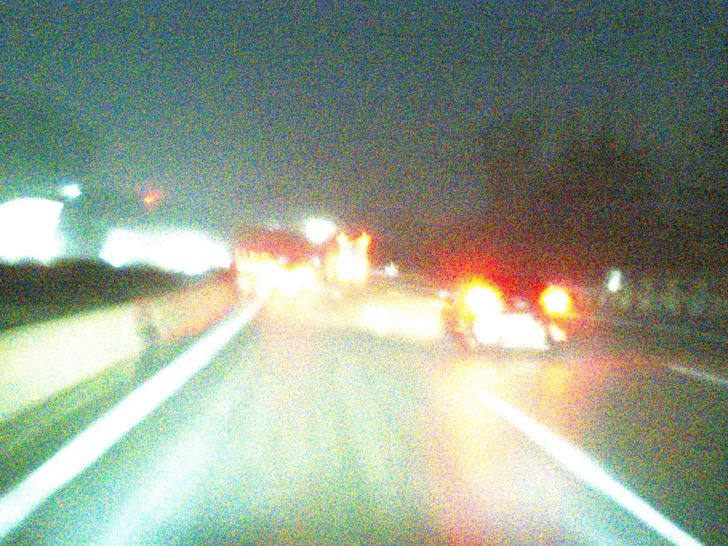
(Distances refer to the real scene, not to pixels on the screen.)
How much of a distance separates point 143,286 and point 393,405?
8.76 m

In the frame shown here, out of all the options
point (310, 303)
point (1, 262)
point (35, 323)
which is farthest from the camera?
point (310, 303)

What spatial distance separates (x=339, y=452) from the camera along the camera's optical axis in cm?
637

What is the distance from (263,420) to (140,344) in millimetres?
6426

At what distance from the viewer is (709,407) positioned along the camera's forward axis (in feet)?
28.7

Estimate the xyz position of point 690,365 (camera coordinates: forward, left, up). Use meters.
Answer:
(12.41, -5.08, -1.38)

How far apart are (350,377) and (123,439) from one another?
4.13 m

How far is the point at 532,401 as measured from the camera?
29.3ft

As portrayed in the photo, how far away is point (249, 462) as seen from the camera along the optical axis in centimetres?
597

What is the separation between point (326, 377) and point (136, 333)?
14.9ft

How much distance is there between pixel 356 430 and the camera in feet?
23.6

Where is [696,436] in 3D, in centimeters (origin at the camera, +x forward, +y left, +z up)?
(718, -299, -140)

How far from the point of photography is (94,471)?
5595 millimetres

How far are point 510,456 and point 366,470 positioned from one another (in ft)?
4.20

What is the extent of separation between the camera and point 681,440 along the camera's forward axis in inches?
272

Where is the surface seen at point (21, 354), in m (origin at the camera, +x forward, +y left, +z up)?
(8.18, 3.65, -0.83)

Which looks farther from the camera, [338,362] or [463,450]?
[338,362]

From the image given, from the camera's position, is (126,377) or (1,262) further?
(1,262)

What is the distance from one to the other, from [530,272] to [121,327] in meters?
6.66

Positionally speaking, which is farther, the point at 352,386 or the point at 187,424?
the point at 352,386

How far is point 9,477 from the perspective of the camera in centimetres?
541

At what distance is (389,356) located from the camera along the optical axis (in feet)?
42.4

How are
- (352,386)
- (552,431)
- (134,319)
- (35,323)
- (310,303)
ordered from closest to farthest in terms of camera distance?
(552,431) → (35,323) → (352,386) → (134,319) → (310,303)
